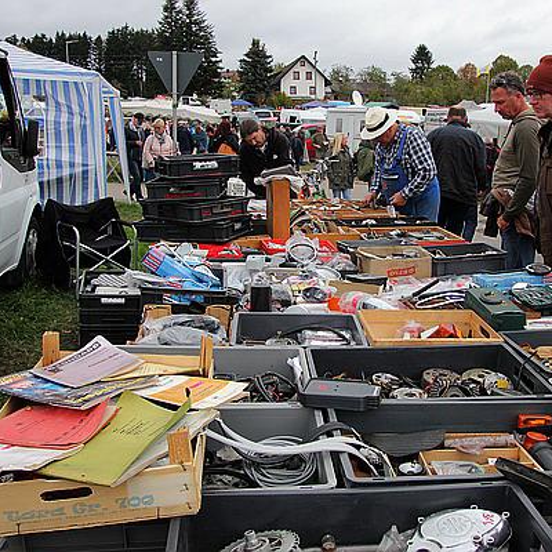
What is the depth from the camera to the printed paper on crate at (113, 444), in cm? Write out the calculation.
Edges: (38, 472), (190, 399)
Real span across the view: about 40.6 cm
Span in pixels = sqrt((190 - 38)^2 + (472 - 399)^2) = 169 px
Focal length: about 720 px
Depth = focal length * real span / span in pixels = 720 * 40.6 / 169 = 173.0 cm
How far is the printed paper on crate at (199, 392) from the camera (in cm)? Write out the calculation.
Edges: (142, 388), (241, 397)
Real span across the view: about 29.4 cm
Span in pixels = sqrt((241 - 142)^2 + (397 - 388)^2) = 99 px
Depth = focal length * real span / span in pixels = 720 * 29.4 / 99 = 213.8 cm
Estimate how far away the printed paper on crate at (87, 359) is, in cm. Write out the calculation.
Edges: (31, 371), (142, 360)
Real span across the view: about 34.5 cm
Span in pixels = sqrt((142 - 31)^2 + (371 - 360)^2) = 112 px
Depth = focal length * real span / span in pixels = 720 * 34.5 / 112 = 221.8 cm
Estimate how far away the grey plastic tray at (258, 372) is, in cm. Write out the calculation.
Edges: (213, 373), (300, 373)
Real span across the view: about 35.1 cm
Span in pixels = 300 - 213 = 87 px
Depth = focal length * real span / span in pixels = 720 * 35.1 / 87 = 290.5 cm
